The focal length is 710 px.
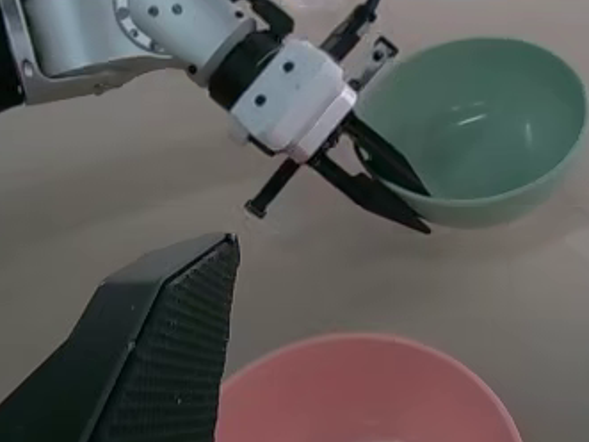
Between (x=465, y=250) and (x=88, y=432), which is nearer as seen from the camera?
(x=88, y=432)

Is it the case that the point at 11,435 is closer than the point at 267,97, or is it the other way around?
the point at 11,435

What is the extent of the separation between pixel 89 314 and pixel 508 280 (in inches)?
13.71

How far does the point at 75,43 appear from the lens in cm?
36.1

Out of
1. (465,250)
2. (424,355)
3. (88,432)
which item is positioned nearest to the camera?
(88,432)

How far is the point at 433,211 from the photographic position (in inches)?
14.90

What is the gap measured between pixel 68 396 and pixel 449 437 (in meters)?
0.263

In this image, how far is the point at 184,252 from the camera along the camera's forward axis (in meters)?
0.092

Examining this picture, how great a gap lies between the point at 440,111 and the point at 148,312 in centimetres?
38.3

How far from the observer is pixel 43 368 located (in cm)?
7.0

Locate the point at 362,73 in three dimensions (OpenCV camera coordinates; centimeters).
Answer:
(3.9, -8.4, 39.8)

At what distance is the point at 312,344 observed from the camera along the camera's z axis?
29.6 cm

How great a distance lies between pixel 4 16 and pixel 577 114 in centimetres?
30.8

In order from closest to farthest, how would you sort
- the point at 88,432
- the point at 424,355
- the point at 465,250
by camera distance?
the point at 88,432 → the point at 424,355 → the point at 465,250

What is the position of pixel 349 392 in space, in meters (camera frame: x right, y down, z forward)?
(0.025, 0.075, 0.313)

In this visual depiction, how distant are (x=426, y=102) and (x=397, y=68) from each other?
0.095 ft

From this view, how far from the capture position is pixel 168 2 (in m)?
0.356

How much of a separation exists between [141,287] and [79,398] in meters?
0.016

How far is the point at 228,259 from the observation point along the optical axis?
0.331ft

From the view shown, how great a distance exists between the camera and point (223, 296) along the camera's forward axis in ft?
0.324

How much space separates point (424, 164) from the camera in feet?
1.408

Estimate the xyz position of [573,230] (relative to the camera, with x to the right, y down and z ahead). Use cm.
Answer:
(17.3, 0.6, 41.7)

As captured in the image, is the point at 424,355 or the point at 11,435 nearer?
the point at 11,435
